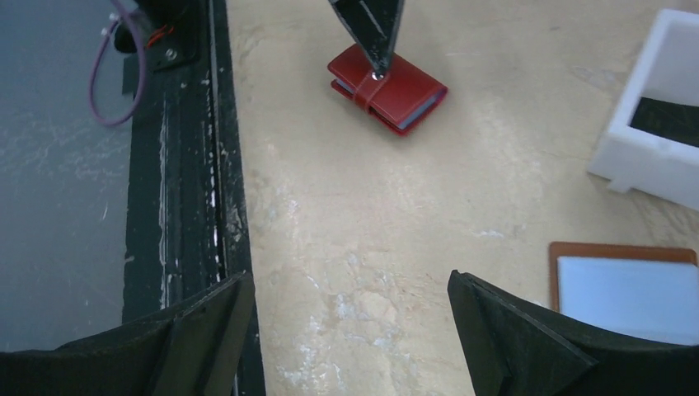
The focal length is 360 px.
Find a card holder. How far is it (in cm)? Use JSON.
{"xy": [399, 98], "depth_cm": 34.4}
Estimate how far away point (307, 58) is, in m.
0.44
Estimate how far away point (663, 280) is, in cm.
27.3
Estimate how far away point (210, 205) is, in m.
0.40
